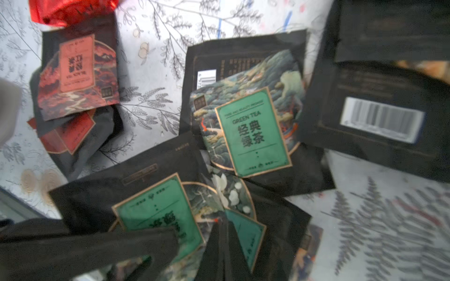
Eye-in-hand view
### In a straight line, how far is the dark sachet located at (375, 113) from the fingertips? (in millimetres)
106 millimeters

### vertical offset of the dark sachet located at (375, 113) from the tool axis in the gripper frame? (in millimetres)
up: 61 millimeters

